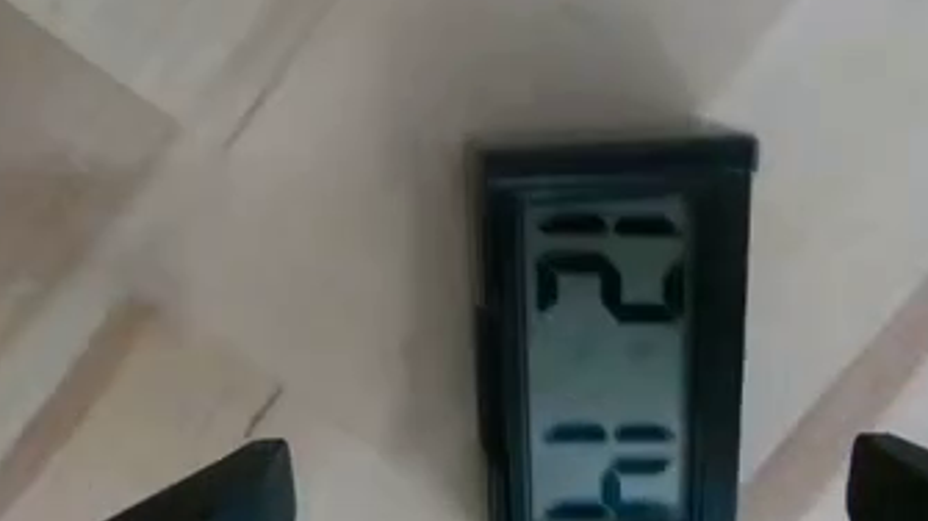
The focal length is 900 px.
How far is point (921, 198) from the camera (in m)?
0.129
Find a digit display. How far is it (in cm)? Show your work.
Location: (613, 367)
Endpoints: (477, 370), (740, 363)
Apparent size = √((740 - 477)² + (370 - 363)²) = 263 px
Real size ≈ 3.4 cm
Distance from the camera = focal length · real size / apparent size = 900 · 3.4 / 263 = 11.6 cm
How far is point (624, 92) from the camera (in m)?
0.119
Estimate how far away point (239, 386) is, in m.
0.122
